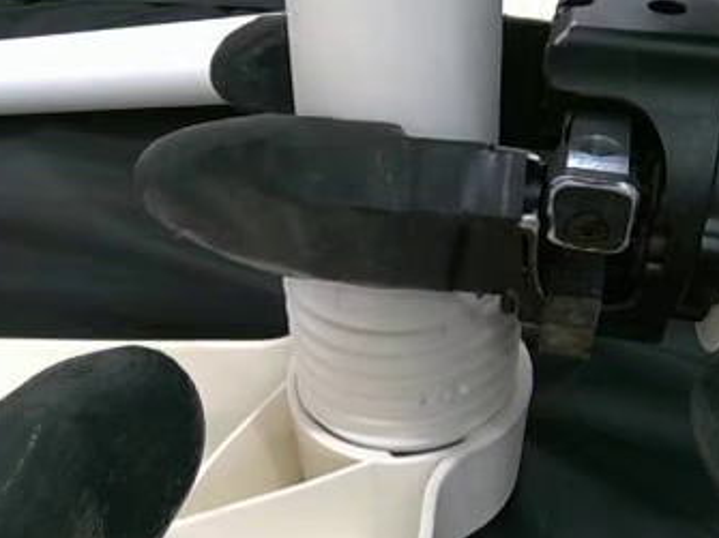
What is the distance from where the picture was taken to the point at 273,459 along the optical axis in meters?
0.21

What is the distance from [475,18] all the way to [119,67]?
265mm

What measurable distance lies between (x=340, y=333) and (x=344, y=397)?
1.9 centimetres

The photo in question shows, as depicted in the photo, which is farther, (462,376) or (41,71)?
(41,71)

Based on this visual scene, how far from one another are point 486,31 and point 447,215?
3.6 cm

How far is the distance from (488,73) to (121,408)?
10.0 cm

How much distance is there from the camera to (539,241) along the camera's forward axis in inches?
5.64

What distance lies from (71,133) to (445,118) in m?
0.27

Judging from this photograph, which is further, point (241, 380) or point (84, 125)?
point (84, 125)

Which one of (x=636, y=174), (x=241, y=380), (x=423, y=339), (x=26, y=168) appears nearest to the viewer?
(x=636, y=174)

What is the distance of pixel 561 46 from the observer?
0.471 feet

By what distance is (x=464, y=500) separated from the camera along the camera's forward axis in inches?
7.92

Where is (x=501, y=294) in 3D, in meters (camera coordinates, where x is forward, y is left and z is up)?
(0.171, -0.028, -0.005)

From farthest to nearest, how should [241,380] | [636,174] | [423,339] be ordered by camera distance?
1. [241,380]
2. [423,339]
3. [636,174]

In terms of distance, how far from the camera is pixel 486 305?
0.18m

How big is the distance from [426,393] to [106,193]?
0.20 m

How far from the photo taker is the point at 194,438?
3.79 inches

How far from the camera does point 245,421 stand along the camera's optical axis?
204 mm

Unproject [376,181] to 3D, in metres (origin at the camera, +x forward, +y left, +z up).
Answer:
(0.140, -0.003, 0.014)

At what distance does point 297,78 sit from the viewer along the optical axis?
6.52 inches

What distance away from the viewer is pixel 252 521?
18.7 cm

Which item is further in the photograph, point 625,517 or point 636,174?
point 625,517

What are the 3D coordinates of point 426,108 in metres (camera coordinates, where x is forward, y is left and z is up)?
(0.154, -0.012, 0.028)
